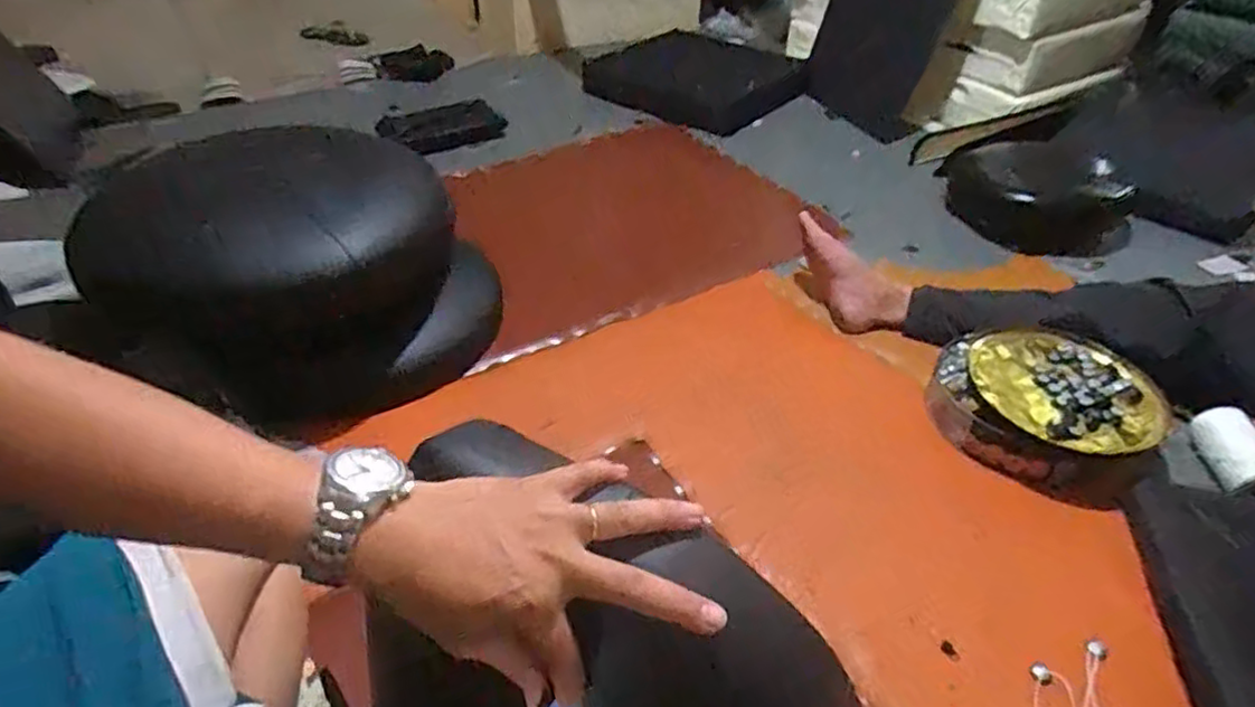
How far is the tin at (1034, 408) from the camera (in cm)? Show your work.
Opposite edges: (939, 354), (1154, 462)
Real span ≈ 35.0 cm
Span in pixels = √((1154 - 939)² + (462 - 354)²) = 241 px
Focal length ≈ 720 px
Distance from the camera = focal length · real span / span in pixels = 720 · 35.0 / 241 = 104.6 cm
